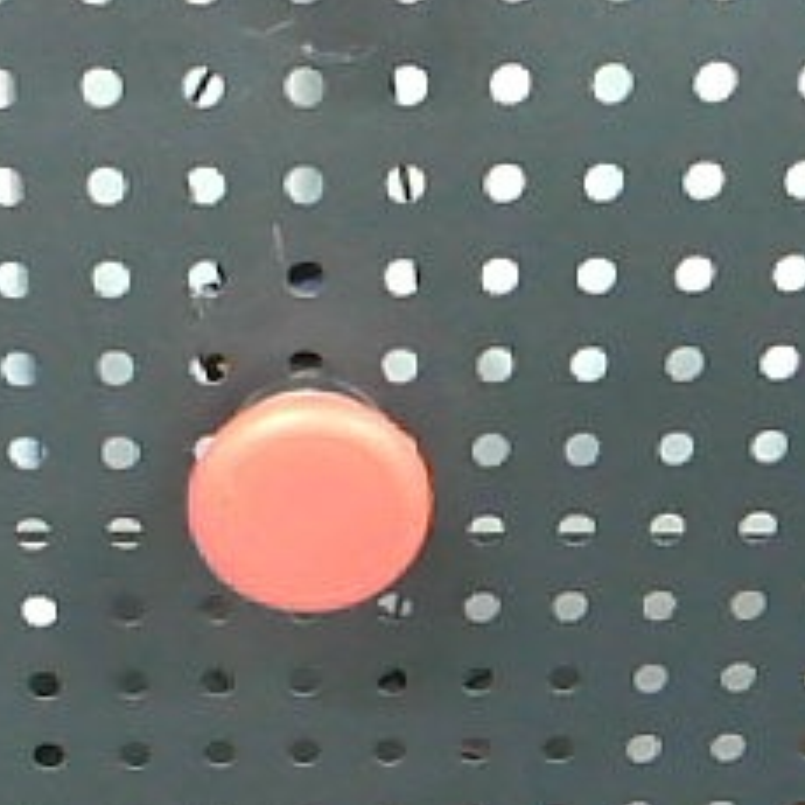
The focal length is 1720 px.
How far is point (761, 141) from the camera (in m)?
0.271
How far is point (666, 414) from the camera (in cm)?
29.0
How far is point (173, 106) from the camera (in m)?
0.267
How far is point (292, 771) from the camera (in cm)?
32.2
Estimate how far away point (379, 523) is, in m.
0.273
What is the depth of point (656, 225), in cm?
27.5
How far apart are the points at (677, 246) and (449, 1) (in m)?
0.054
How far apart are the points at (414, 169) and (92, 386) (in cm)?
6.5
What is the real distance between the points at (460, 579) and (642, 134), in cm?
8.4
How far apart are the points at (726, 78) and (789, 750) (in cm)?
12.9
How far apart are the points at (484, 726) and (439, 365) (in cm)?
7.3
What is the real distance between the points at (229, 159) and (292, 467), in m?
0.050
